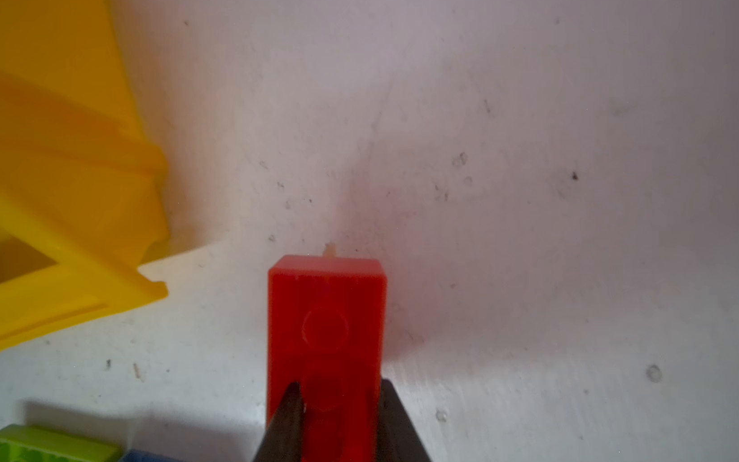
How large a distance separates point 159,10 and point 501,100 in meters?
0.157

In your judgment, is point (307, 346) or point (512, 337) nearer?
point (307, 346)

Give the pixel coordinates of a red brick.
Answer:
(327,313)

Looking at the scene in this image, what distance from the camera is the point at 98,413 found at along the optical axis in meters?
0.137

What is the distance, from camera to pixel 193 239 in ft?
0.432

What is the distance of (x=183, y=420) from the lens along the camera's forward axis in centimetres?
13.5

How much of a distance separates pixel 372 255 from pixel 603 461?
11.2cm

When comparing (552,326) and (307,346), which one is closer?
(307,346)

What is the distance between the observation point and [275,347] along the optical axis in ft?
0.268

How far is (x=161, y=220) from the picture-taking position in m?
0.128

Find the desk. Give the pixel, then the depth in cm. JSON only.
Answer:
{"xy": [525, 144], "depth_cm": 12.5}

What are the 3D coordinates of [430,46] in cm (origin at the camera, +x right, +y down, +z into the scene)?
(2.4, -7.0, 12.5)

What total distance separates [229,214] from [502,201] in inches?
4.53

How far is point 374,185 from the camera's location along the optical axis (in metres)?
0.127

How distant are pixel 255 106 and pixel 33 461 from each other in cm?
19.4

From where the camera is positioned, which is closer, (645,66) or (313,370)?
(313,370)

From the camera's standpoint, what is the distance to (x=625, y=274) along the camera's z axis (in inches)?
4.90

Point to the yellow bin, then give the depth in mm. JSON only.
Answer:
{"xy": [36, 144], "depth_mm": 73}

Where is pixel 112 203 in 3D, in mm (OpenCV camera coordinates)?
(-95, -10, 100)

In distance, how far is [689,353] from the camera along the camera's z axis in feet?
0.407
